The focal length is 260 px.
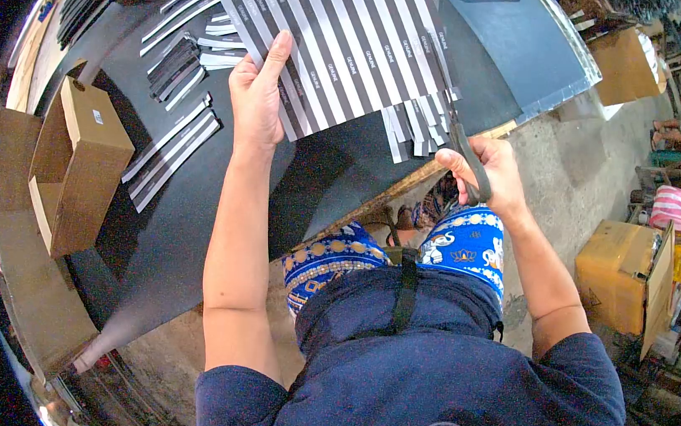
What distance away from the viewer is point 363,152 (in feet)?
1.04

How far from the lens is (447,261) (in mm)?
411

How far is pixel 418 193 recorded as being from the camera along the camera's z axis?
41.37 inches

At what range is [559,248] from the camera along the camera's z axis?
1.12 metres

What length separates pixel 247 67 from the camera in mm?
213

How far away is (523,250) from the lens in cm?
24.7

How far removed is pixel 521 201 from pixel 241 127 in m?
0.30

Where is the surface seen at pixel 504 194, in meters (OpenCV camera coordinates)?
(0.166, -0.018, 0.222)

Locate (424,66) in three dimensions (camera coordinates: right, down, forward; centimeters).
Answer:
(7.8, -14.3, 21.0)

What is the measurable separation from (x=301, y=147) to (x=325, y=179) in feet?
0.17

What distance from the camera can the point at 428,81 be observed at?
21.6cm

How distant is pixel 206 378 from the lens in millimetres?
192

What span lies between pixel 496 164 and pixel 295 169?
0.24 metres

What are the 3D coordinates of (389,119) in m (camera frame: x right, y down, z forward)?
(0.062, -0.120, 0.310)

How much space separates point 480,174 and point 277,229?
247 millimetres

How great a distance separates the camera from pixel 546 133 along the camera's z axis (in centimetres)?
104.1
